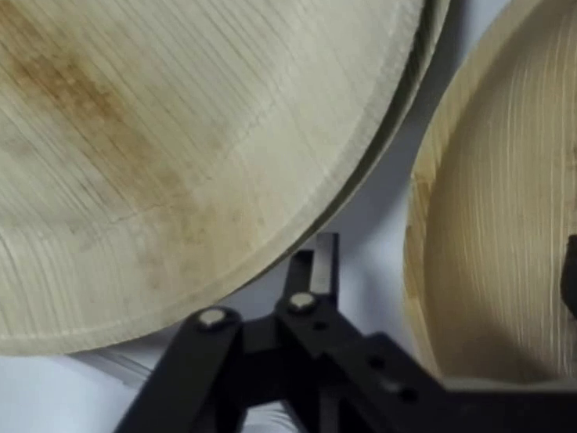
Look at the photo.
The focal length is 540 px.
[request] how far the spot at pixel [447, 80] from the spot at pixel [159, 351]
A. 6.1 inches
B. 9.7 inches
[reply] A.
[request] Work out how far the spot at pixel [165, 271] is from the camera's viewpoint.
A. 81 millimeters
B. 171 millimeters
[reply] B.
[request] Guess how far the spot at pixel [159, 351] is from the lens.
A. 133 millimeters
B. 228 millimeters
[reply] B.
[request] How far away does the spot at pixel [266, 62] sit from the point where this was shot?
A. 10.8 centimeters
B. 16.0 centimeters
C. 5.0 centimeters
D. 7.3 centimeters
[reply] B.
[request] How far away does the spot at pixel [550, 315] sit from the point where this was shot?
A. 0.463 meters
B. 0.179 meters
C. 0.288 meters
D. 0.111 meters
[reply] B.
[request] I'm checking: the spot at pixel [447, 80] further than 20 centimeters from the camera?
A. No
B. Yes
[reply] A.
